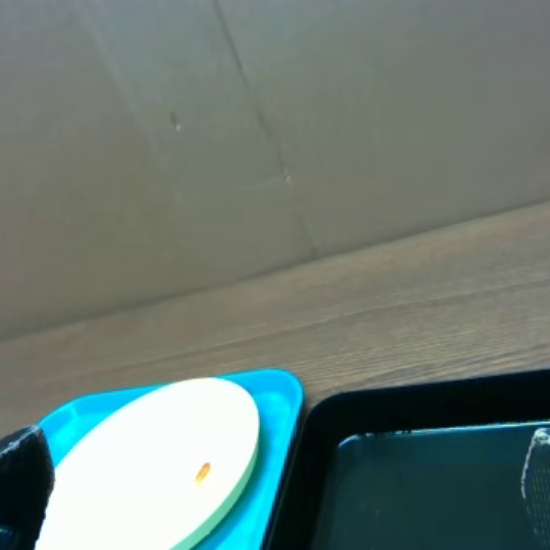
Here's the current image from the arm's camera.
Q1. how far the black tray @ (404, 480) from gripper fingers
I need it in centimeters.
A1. 23.2 centimetres

